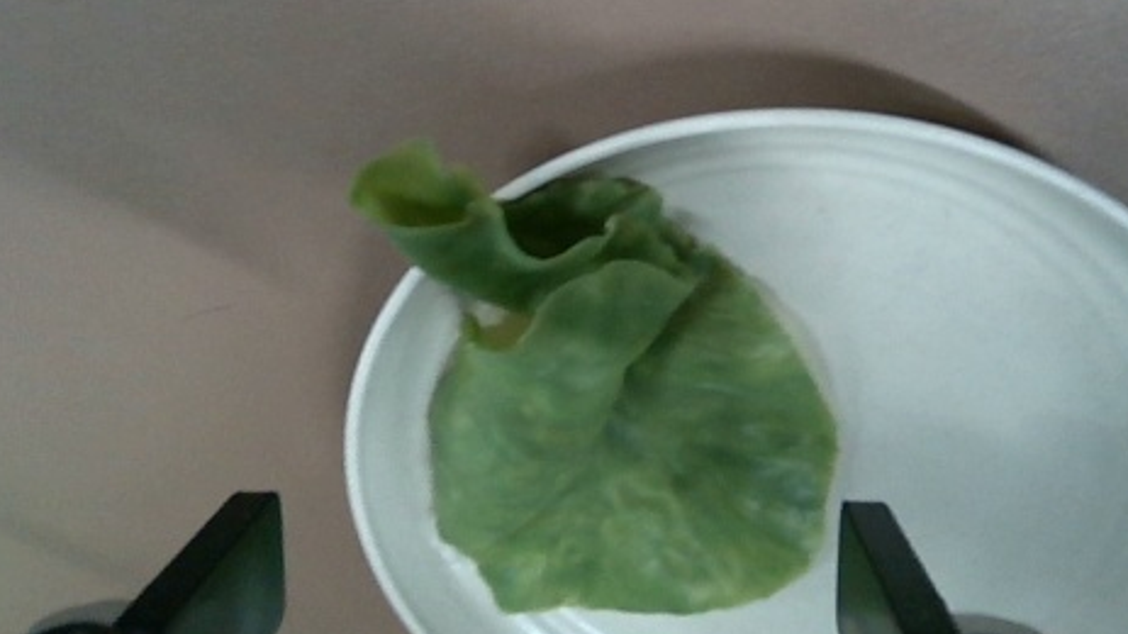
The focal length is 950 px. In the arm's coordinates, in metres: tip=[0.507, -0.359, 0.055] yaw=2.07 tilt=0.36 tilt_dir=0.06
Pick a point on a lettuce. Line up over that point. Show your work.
Lettuce: pixel (627, 435)
Where the gripper would land: (601, 409)
Error right in the picture ≈ 0.004 m
Error up in the picture ≈ -0.015 m
Picture right, in the arm's axes = (cos(yaw), sin(yaw)) = (cos(2.07), sin(2.07)) = (-0.479, 0.878)
Picture up, in the arm's axes = (-sin(yaw), cos(yaw)) = (-0.878, -0.479)
Move = error right · picture right + error up · picture up = 0.004 · (-0.479, 0.878) + (-0.015) · (-0.878, -0.479) = (0.011, 0.011) m
New position = tip + move = (0.507, -0.359) + (0.011, 0.011) = (0.518, -0.348) m
Length of the move = √(0.011² + 0.011²) = 0.016 m
Lined up already (within 0.02 m)? 0.016 < 0.02, so yes
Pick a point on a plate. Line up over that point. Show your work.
Plate: pixel (1053, 374)
Where the gripper would land: (601, 409)
Error right in the picture ≈ 0.095 m
Error up in the picture ≈ 0.005 m
Picture right, in the arm's axes = (cos(yaw), sin(yaw)) = (cos(2.07), sin(2.07)) = (-0.479, 0.878)
Picture up, in the arm's axes = (-sin(yaw), cos(yaw)) = (-0.878, -0.479)
Move = error right · picture right + error up · picture up = 0.095 · (-0.479, 0.878) + 0.005 · (-0.878, -0.479) = (-0.050, 0.081) m
New position = tip + move = (0.507, -0.359) + (-0.050, 0.081) = (0.457, -0.278) m
Length of the move = √((-0.050)² + 0.081²) = 0.095 m
Lined up already (within 0.02 m)? 0.095 ≥ 0.02, so no
